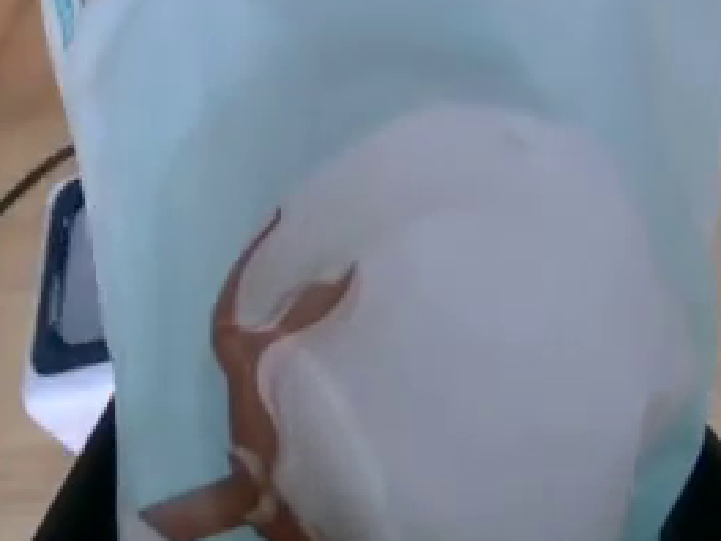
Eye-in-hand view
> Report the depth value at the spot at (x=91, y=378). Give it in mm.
Close to 313 mm.
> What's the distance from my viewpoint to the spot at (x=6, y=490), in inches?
Roughly 15.1 in from the viewpoint.
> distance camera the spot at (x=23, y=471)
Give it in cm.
Maybe 38.5 cm.
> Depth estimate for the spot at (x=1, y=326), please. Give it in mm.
Depth: 454 mm.
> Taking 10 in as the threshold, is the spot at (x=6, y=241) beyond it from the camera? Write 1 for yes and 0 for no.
1
